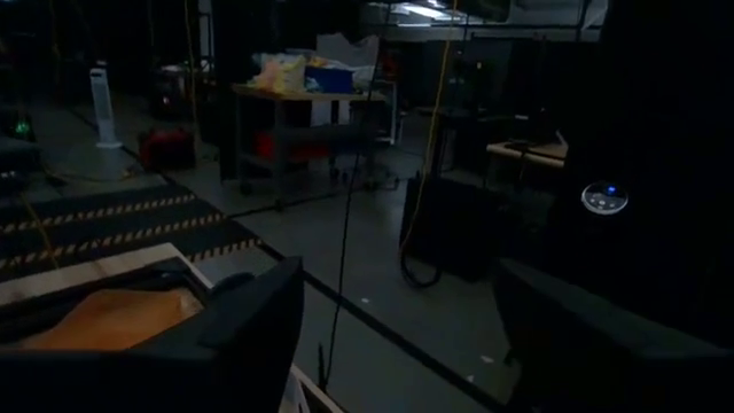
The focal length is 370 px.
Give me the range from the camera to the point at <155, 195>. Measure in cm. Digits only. 320.6
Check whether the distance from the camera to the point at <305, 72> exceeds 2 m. Yes
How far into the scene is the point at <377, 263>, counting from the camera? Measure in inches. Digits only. 99.9
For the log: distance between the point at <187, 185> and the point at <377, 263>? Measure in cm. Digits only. 207.9
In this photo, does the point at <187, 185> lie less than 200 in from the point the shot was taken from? Yes
